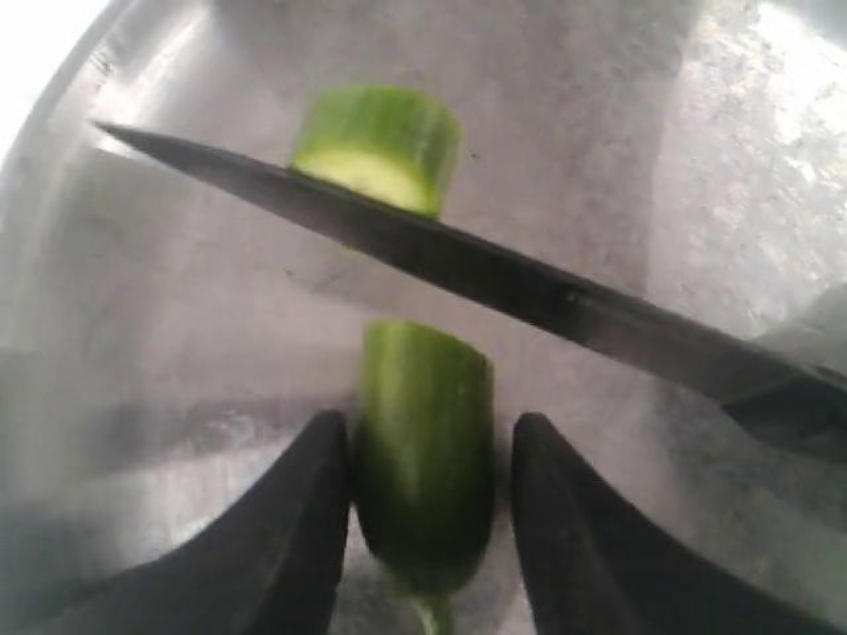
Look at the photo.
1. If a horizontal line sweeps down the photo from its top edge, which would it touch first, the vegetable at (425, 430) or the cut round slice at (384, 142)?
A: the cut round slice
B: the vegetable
A
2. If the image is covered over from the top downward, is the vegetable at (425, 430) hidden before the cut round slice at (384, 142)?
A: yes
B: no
B
